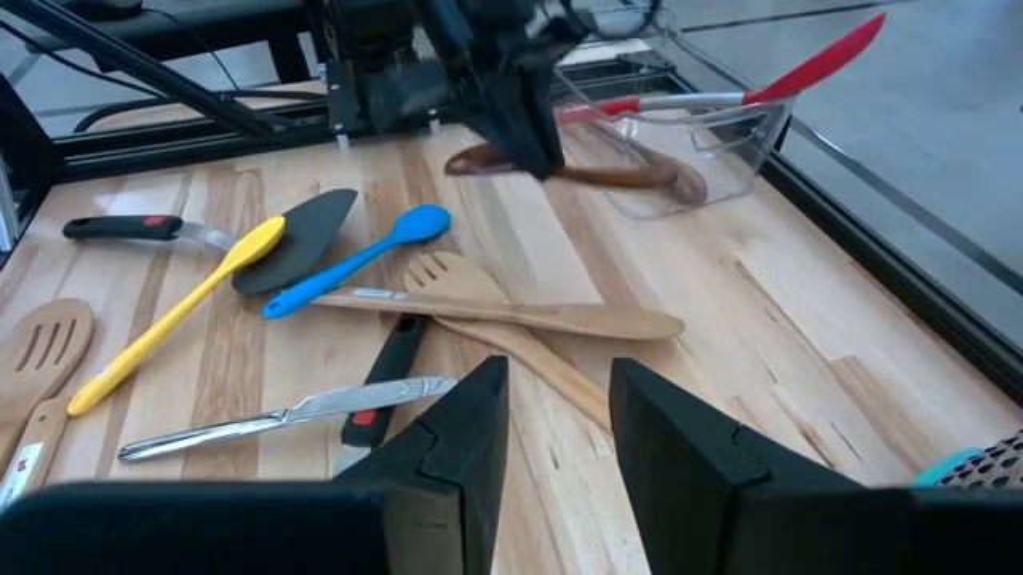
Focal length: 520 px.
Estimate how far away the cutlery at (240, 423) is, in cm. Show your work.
Real size ≈ 21.9 cm
Edges: (118, 450), (453, 378)
Size in pixels = sqrt((453 - 118)^2 + (450 - 378)^2) = 343 px
Depth = focal length * real size / size in pixels = 520 * 21.9 / 343 = 33.2 cm
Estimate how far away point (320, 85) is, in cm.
69.9
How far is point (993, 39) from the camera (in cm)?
296.9
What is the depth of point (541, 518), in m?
0.300
